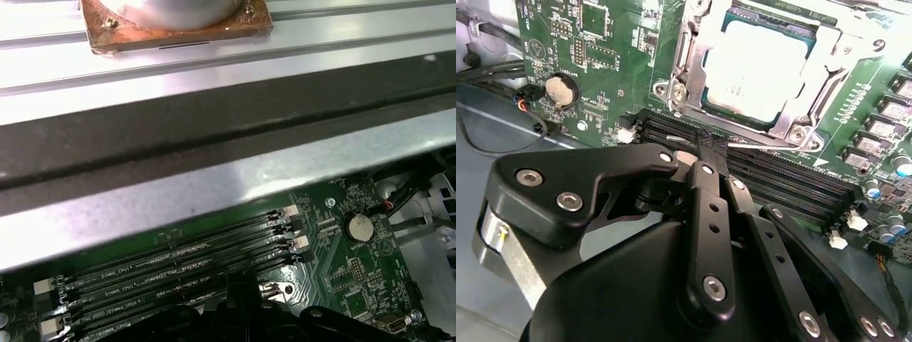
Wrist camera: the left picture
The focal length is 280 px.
Distance between the point at <295, 260> and the coin battery located at <359, 229> please
Measure in centimeters.

Roughly 5.9 cm.

Is the coin battery located at <359, 229> nearer than 30 cm to the camera or not?

yes

closest to cam between the point at <146, 189> and the point at <295, 260>?

The point at <146, 189> is the nearer one.

Range to the point at <164, 69> in centimeters?

23.4 cm or so.

distance camera the point at <277, 60>
Measure in centimeters.

The camera is 25.8 cm from the point at <277, 60>.

